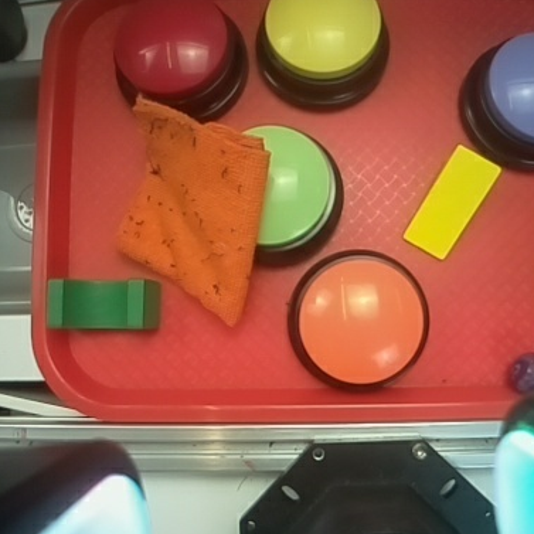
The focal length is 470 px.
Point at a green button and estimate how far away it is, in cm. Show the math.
Pixel: (296, 187)
Edge pixels: (289, 128), (301, 245)
Apparent size = √((301 - 289)² + (245 - 128)²) = 118 px
True size ≈ 6.9 cm
Depth = focal length × true size / apparent size = 470 × 6.9 / 118 = 27.5 cm
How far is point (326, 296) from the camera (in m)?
0.267
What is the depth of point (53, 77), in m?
0.294
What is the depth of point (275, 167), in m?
0.269
